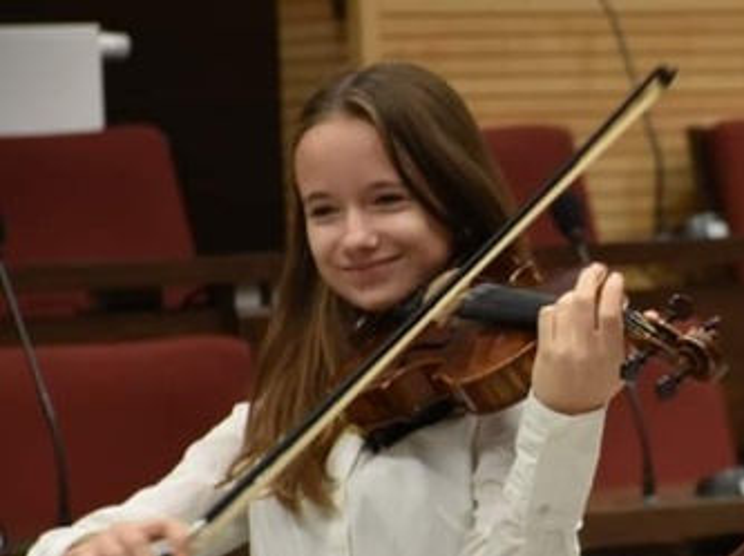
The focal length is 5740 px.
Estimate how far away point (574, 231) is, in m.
7.332
